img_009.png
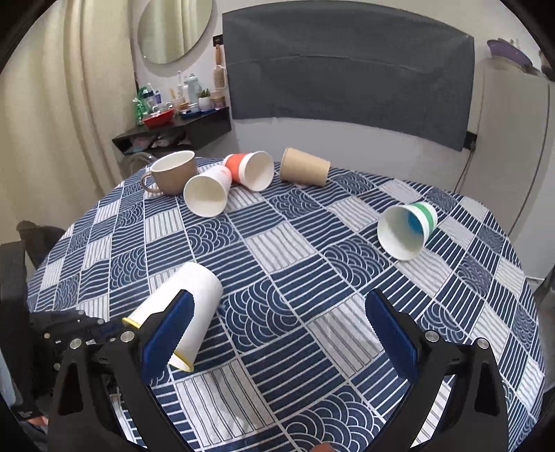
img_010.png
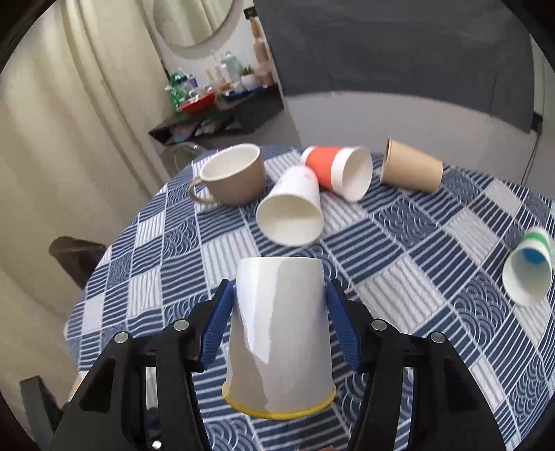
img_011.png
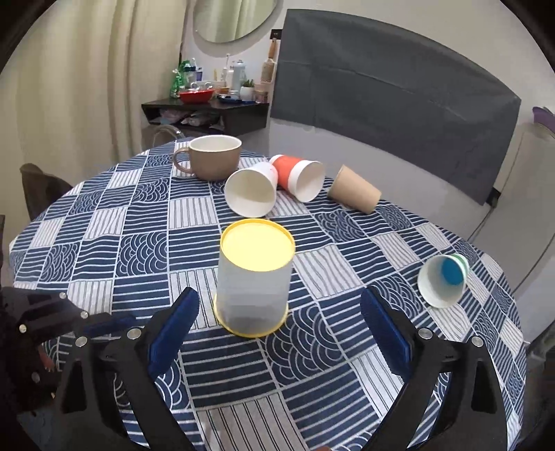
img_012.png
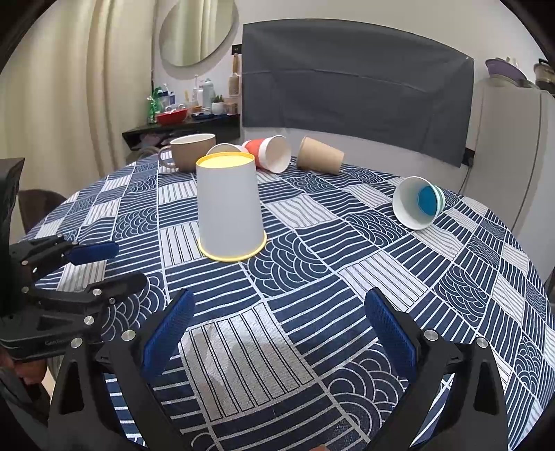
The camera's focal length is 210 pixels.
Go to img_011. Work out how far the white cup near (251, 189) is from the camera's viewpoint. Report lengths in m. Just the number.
0.306
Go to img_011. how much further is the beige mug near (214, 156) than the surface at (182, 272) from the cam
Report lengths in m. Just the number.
0.109
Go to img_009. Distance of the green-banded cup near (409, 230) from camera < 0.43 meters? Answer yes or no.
yes
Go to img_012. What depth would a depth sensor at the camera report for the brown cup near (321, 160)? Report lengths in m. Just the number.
0.393
